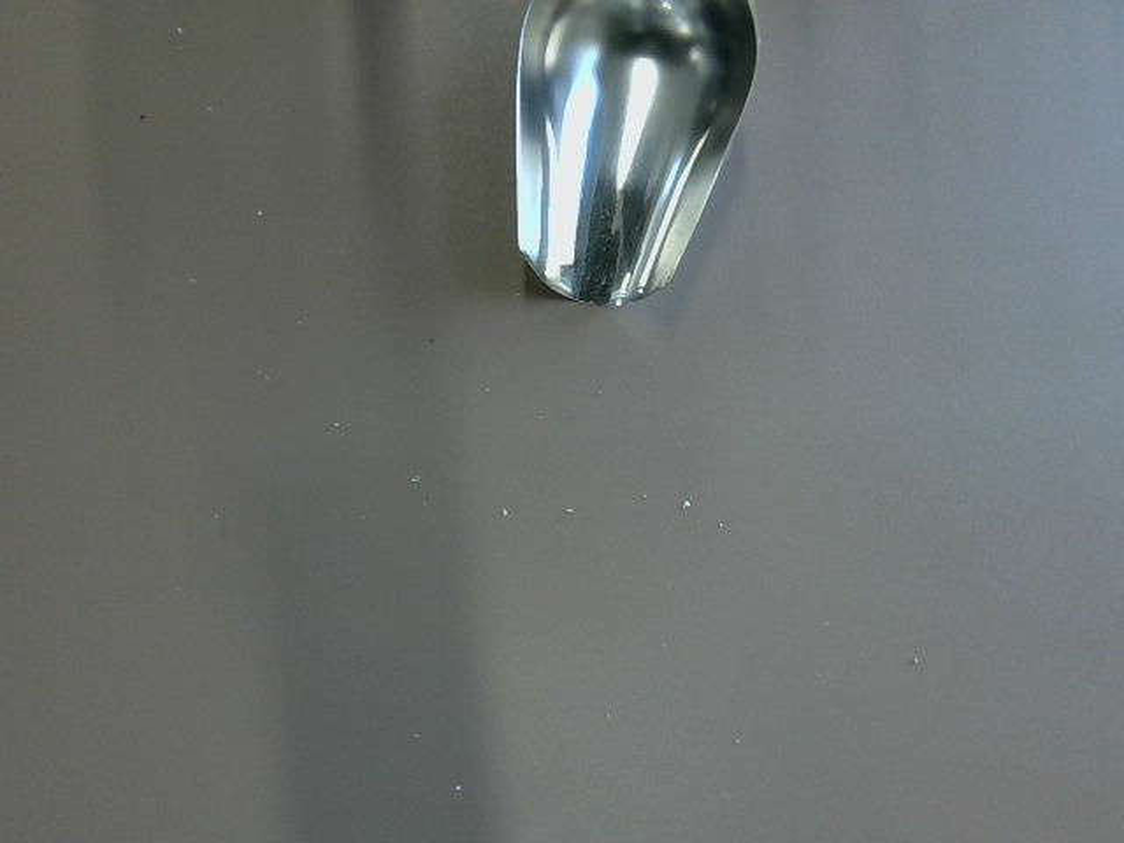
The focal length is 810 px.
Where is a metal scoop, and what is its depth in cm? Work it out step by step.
Location: (634, 86)
Opposite edges: (517, 151), (724, 151)
Size in the image = 724 - 517 = 207 px
True size ≈ 8.5 cm
Depth = focal length · true size / size in the image = 810 · 8.5 / 207 = 33.3 cm
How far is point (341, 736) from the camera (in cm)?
35.8
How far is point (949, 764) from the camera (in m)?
0.35
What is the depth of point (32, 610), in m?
0.36
